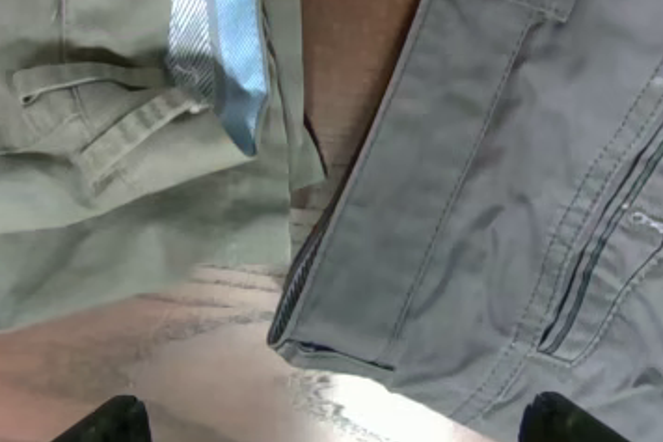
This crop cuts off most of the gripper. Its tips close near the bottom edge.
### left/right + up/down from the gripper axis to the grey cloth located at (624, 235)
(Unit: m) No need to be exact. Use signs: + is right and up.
0.11, -0.04

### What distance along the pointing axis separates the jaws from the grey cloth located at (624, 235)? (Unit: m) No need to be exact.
0.14

